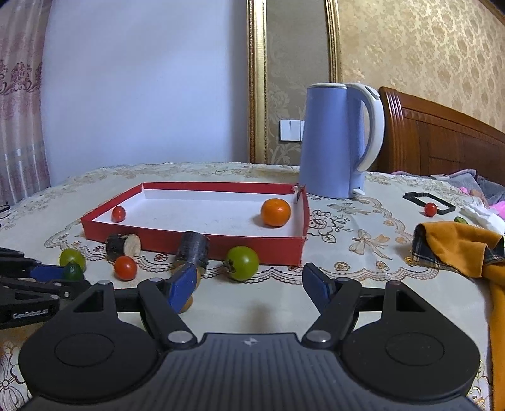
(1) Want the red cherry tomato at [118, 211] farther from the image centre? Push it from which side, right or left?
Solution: right
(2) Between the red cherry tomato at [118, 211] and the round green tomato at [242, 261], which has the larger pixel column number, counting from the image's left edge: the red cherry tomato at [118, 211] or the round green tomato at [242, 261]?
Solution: the round green tomato
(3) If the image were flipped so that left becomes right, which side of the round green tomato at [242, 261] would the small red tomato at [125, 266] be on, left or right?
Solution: right
